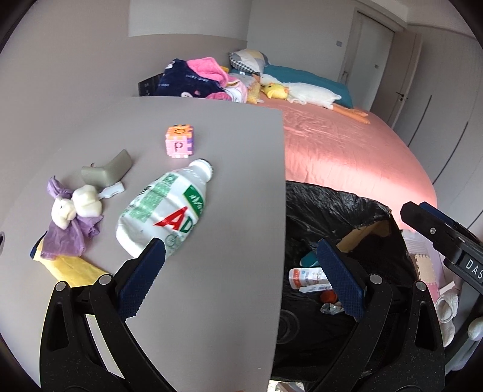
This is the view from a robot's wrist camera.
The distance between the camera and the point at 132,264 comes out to 7.3 centimetres.
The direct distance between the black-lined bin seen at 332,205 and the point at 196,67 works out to 63.6 centimetres.
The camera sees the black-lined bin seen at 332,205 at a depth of 39.8 centimetres.
